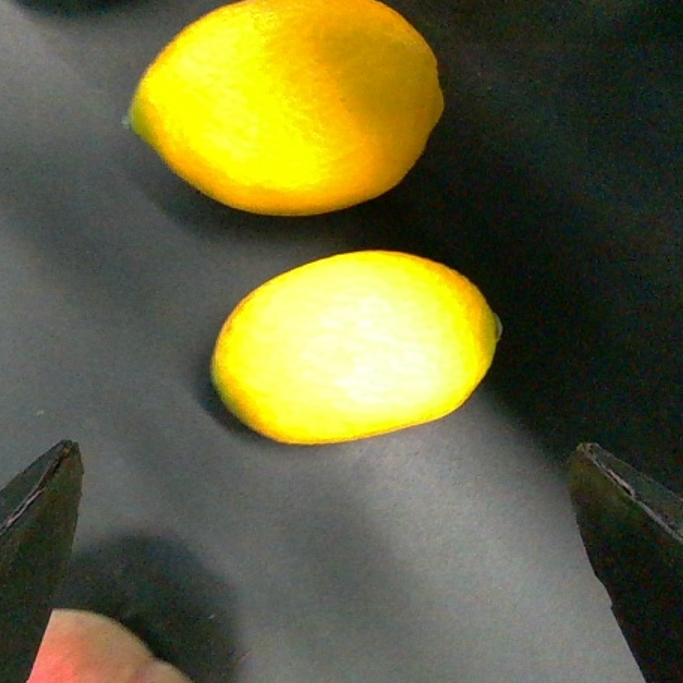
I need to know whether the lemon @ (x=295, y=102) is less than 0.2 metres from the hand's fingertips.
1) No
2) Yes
2
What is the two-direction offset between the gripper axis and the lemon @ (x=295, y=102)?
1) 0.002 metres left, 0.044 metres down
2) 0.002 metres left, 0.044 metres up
2
